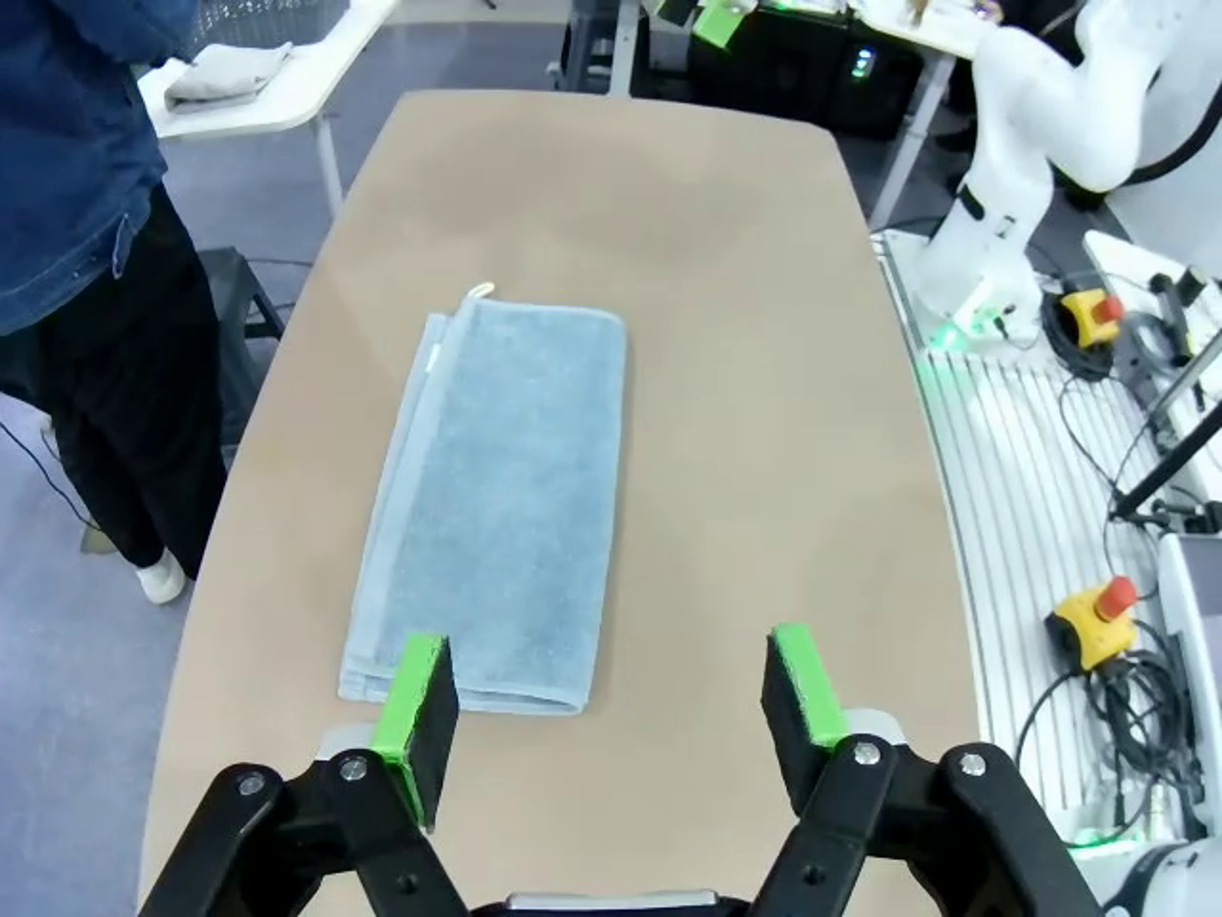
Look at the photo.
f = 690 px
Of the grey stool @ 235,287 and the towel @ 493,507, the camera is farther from the grey stool.
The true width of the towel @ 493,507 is 18.1 centimeters.
